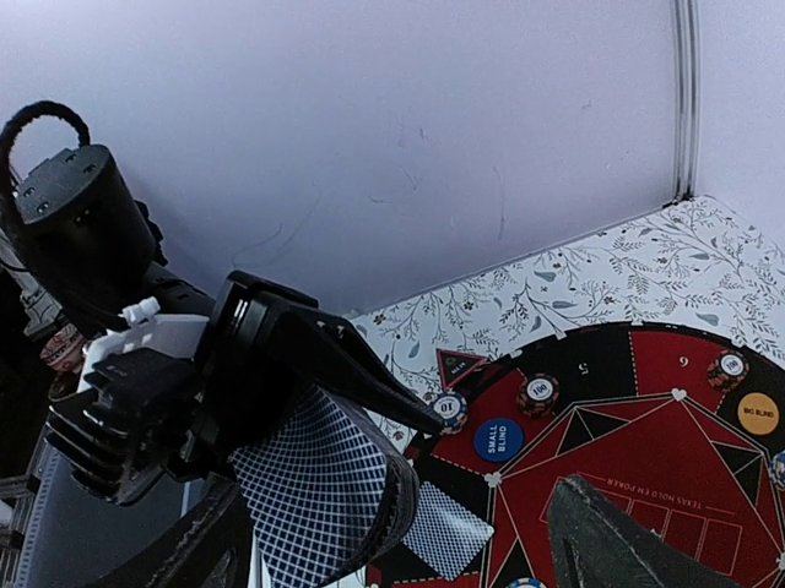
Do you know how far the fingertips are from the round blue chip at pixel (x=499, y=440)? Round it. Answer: 32 cm
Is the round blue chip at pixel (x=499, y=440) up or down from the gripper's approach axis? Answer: down
